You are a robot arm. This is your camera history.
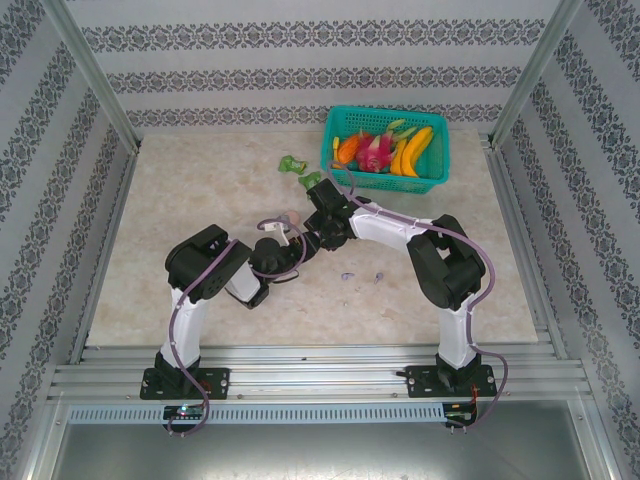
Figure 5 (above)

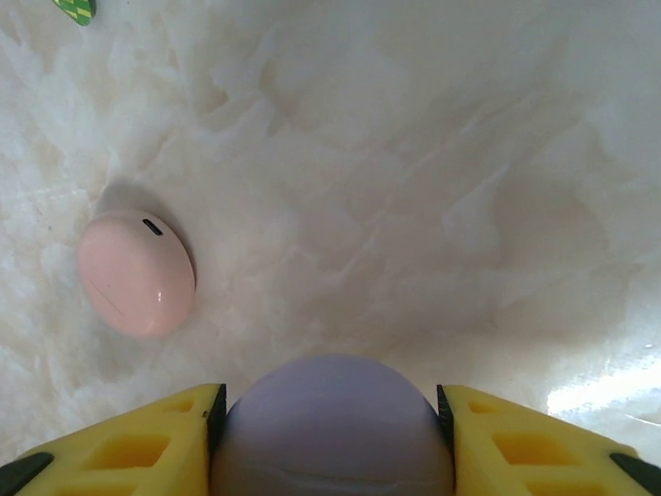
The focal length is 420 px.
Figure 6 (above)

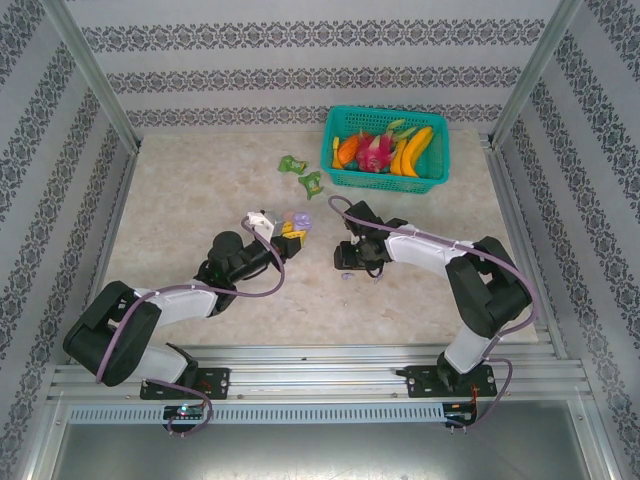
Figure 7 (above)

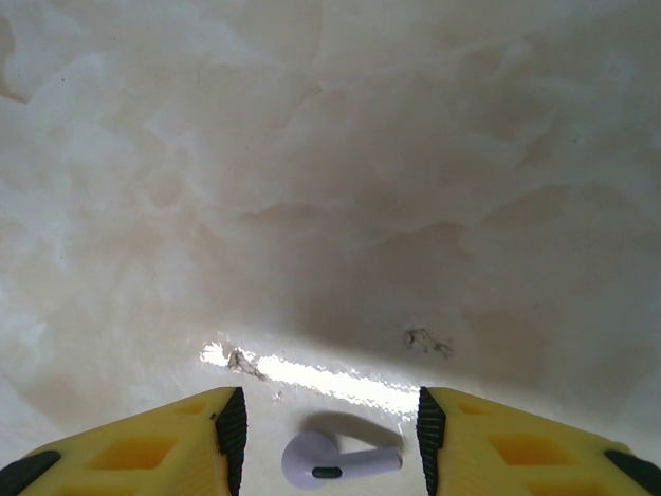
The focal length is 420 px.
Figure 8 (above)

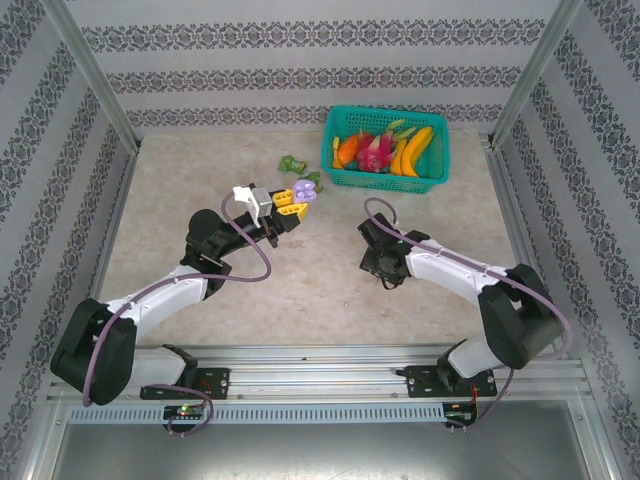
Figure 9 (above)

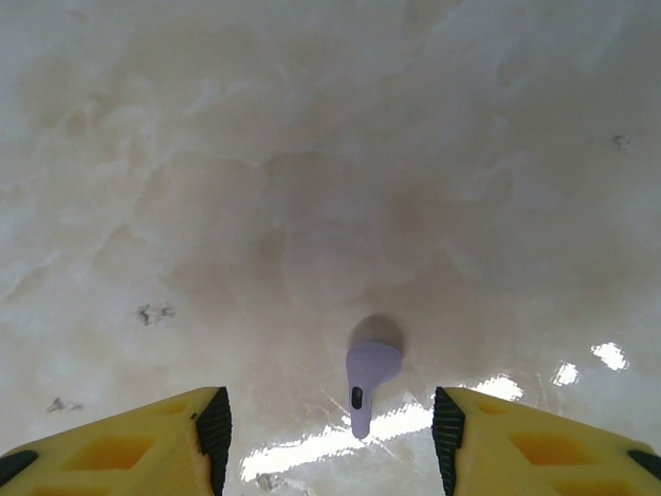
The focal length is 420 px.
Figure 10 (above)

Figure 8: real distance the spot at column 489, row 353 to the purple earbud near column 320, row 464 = 5 cm
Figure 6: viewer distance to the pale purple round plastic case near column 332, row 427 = 8 cm
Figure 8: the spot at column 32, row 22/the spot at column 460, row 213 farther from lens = The spot at column 32, row 22
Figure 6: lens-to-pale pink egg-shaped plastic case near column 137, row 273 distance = 14 cm
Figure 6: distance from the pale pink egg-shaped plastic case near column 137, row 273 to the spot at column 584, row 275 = 13 cm
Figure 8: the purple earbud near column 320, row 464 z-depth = 11 cm
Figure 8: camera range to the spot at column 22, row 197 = 13 cm
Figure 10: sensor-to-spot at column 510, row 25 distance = 11 cm
